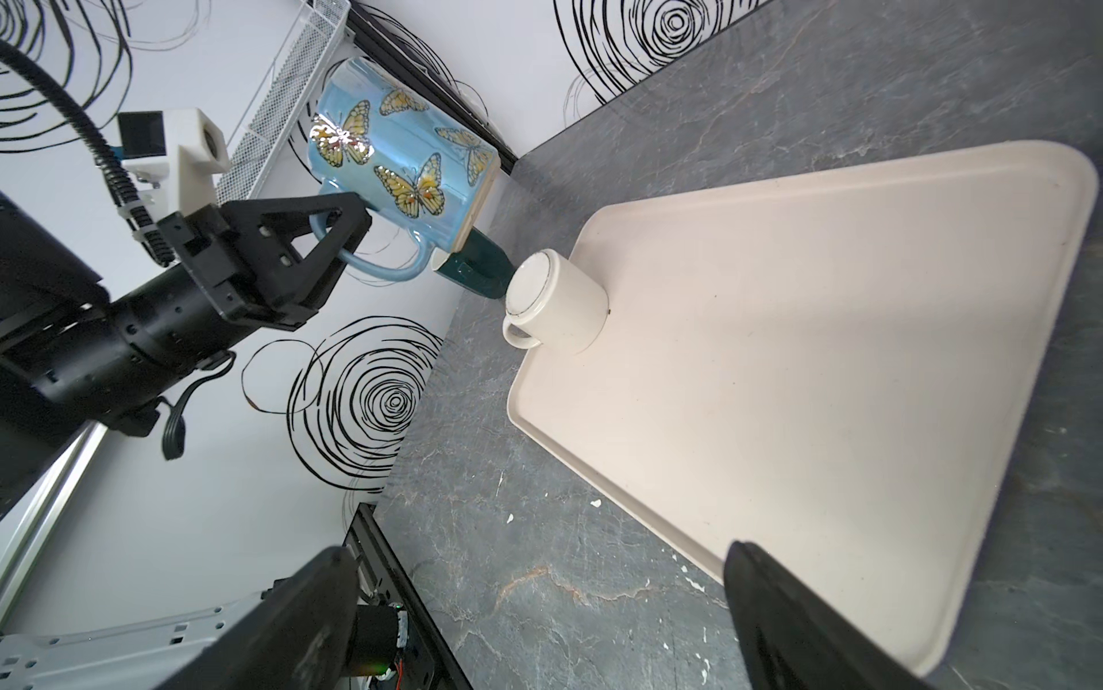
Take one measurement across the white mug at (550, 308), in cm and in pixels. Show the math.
Physical size ≈ 10.6 cm
Edge pixels: (510, 283), (596, 338)
Size in the image = √((596 - 510)² + (338 - 283)²) = 102 px
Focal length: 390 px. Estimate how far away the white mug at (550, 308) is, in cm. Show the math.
Depth = focal length × physical size / size in the image = 390 × 10.6 / 102 = 40.5 cm
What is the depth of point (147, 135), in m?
0.240
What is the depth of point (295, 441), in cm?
66.8
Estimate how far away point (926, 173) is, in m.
0.235
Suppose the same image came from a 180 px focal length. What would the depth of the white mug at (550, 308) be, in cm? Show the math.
Depth = focal length × physical size / size in the image = 180 × 10.6 / 102 = 18.7 cm
